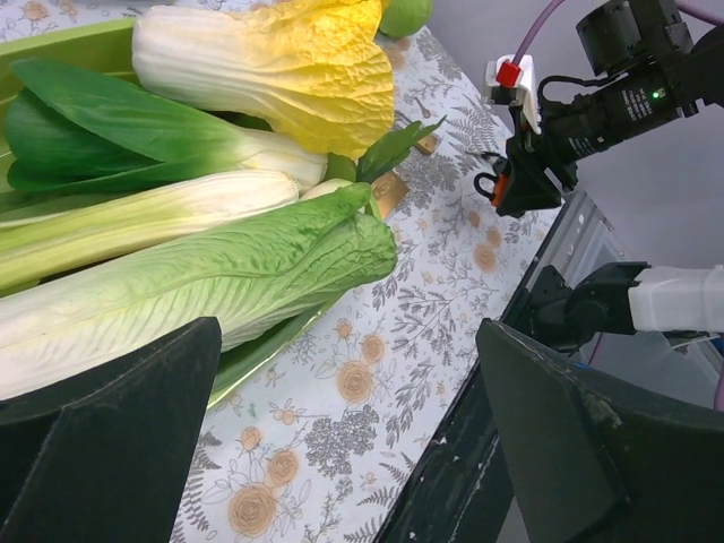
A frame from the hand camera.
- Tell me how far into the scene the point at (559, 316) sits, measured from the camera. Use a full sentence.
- The distance from the camera to the point at (559, 316) is 55.1 cm.
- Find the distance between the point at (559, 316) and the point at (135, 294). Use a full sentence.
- The vector from the point at (559, 316) to the point at (135, 294) has a length of 48.8 cm.
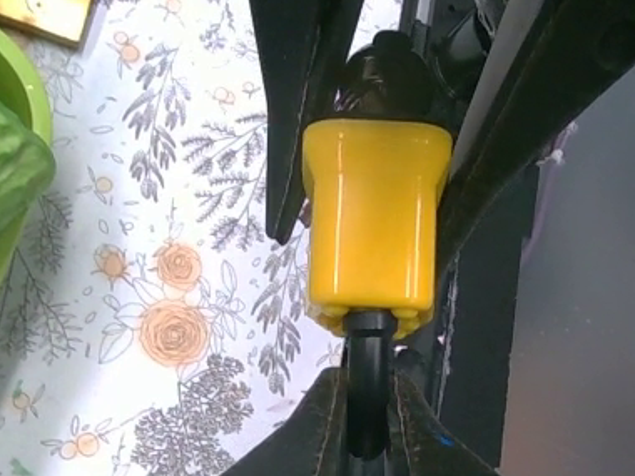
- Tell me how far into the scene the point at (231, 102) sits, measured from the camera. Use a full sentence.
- The distance from the camera to the point at (231, 102) is 44.8 cm.
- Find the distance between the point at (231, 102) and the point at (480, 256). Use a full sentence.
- The vector from the point at (231, 102) to the point at (480, 256) has a length of 20.8 cm.
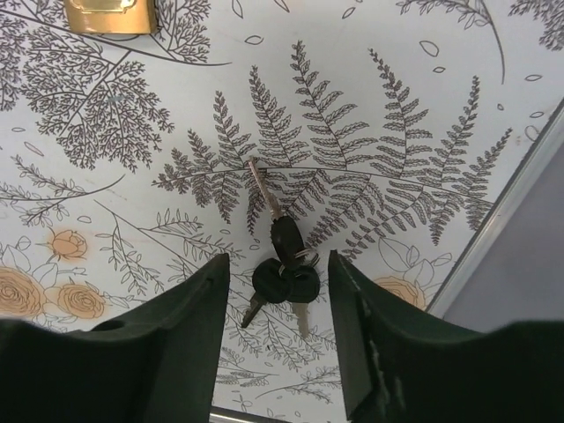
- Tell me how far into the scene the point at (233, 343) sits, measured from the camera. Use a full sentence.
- The distance from the camera to the point at (233, 343) is 21.1 cm.
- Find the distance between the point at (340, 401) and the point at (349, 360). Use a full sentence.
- The vector from the point at (340, 401) to the point at (349, 360) has a length of 15.7 cm.
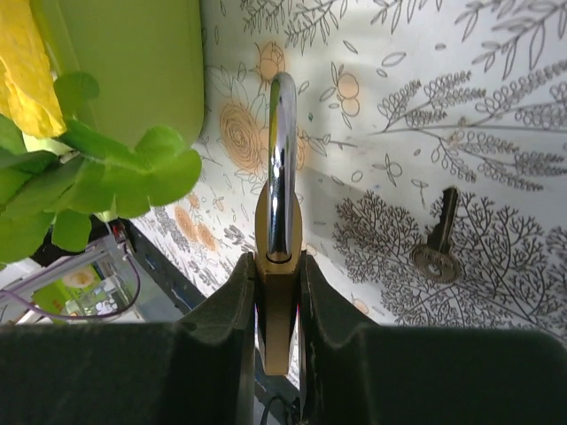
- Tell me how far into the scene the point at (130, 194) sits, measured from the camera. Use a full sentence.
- The distance from the camera to the point at (130, 194) is 11.2 cm.
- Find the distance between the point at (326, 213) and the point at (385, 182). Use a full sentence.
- The vector from the point at (326, 213) to the point at (385, 182) has a length of 4.3 cm.
